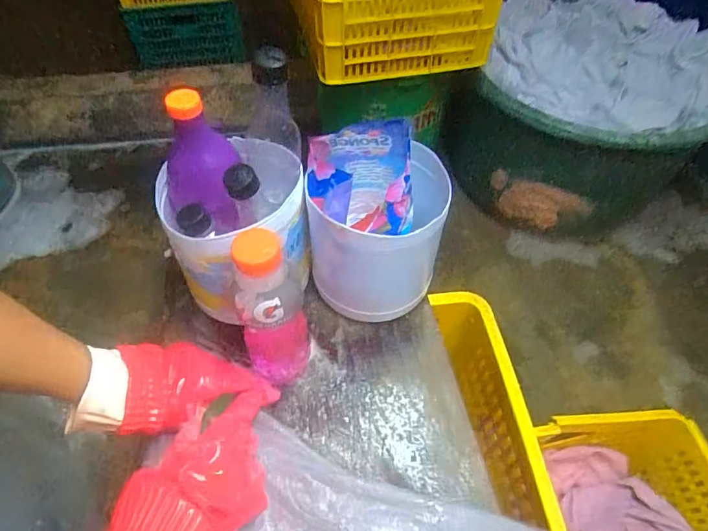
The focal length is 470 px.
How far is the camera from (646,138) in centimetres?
110.1

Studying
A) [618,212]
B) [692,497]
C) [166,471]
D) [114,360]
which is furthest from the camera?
[618,212]

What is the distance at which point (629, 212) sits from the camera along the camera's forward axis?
1.356 meters

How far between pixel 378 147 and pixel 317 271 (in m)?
0.152

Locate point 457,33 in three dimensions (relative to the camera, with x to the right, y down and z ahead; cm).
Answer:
(22.9, -51.0, 103.5)

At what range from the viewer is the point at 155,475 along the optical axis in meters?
0.402

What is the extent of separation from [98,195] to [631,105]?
161.0 centimetres

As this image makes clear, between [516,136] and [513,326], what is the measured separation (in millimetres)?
519

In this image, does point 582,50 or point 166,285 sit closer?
point 582,50

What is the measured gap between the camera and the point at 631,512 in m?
0.843

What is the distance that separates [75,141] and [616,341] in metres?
1.868

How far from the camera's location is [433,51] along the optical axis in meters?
1.055

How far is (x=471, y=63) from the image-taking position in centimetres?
111.7

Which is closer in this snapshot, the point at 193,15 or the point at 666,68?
the point at 666,68

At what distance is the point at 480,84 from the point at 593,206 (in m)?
0.468

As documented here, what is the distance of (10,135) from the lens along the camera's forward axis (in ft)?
5.281

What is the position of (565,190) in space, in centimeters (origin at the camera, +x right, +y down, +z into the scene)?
(56.6, -20.2, 125.7)

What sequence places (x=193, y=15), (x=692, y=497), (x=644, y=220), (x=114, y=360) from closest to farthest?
(x=114, y=360) → (x=692, y=497) → (x=644, y=220) → (x=193, y=15)

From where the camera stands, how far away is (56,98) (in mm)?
1592

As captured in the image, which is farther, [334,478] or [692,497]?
[692,497]

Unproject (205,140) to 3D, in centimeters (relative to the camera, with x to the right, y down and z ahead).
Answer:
(-14.4, -12.0, 45.3)

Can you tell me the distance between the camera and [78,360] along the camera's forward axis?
16.22 inches

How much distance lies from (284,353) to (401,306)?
0.146 metres
